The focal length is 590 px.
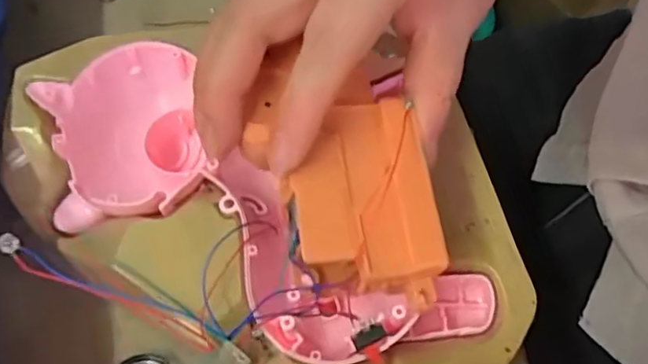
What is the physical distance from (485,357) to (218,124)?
118mm

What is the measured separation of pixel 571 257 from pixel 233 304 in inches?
7.17

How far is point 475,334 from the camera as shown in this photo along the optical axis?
21.3 centimetres

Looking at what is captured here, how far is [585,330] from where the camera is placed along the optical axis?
0.293m

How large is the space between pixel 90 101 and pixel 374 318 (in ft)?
0.473

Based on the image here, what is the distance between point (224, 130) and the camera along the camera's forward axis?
7.42 inches

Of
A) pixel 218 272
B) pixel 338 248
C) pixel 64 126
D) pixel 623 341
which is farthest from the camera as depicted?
pixel 623 341

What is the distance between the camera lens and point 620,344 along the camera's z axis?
274 mm

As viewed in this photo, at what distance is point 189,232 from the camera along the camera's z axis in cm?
21.5

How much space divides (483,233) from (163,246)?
4.71 inches

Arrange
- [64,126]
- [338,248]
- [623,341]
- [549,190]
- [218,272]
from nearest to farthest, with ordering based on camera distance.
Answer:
1. [338,248]
2. [218,272]
3. [64,126]
4. [623,341]
5. [549,190]

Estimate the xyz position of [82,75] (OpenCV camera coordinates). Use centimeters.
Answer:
(-9.6, -4.3, 24.0)

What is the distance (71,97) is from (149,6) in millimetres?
109

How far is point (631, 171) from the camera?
0.232 meters

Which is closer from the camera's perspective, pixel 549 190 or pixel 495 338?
pixel 495 338

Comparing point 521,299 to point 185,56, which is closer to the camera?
point 521,299

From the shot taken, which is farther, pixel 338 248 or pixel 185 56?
pixel 185 56

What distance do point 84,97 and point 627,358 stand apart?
265mm

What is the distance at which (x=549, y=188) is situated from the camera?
32.4 cm

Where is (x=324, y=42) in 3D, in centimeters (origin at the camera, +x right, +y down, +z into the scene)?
(0.0, -4.1, 17.4)

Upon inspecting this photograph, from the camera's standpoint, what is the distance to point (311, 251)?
17.4cm

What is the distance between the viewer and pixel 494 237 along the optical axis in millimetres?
228

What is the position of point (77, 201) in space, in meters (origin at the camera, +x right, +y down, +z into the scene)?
(-0.095, 0.007, 0.234)
